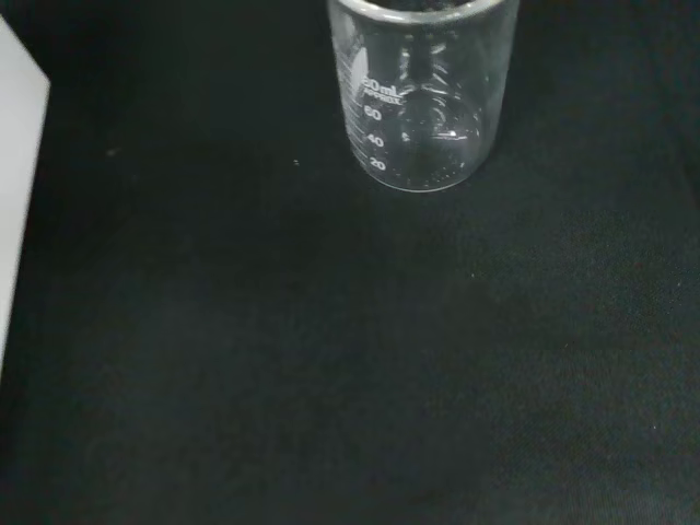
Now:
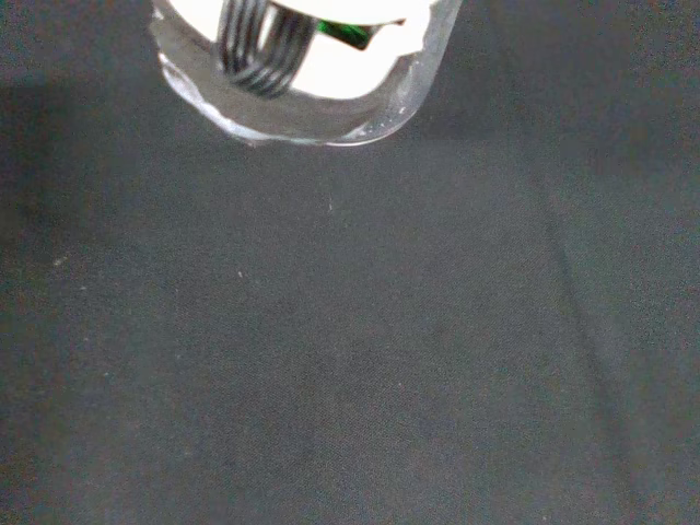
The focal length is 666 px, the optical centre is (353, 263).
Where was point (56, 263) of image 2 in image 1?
[109, 152]
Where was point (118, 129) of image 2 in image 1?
[179, 23]
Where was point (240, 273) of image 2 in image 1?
[296, 158]
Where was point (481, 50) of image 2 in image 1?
out of view
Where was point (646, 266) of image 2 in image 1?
out of view
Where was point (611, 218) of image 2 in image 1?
out of view
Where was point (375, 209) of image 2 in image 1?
hidden
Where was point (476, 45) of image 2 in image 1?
out of view
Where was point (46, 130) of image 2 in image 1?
[109, 27]
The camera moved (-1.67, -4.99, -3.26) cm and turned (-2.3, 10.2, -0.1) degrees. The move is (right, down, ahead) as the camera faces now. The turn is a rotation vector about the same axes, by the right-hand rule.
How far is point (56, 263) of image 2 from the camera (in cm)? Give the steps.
Match in image 1: (109, 152)
Lens distortion: small
Without the rotation = (109, 152) rotated by (2.3, -10.2, 0.1) degrees = (-39, 113)
Parallax in y = 113 - 263 = -150 px
Pixels from centre = 113 - 263 = -150 px
Depth = (focal length · move down - pixels from centre · move ahead) / parallax = (666 · (-4.99) - (-150) · (-3.26)) / (-150) = (-3323.34 - 489) / (-150) = -3812.34 / (-150) = 25.4 cm
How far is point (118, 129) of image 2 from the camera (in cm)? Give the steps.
Match in image 1: (179, 23)
Lens distortion: small
Without the rotation = (179, 23) rotated by (2.3, -10.2, 0.1) degrees = (41, -25)
Parallax in y = -25 - 129 = -154 px
Pixels from centre = -25 - 263 = -288 px
Depth = (focal length · move down - pixels from centre · move ahead) / parallax = (666 · (-4.99) - (-288) · (-3.26)) / (-154) = (-3323.34 - 938.88) / (-154) = -4262.22 / (-154) = 27.7 cm
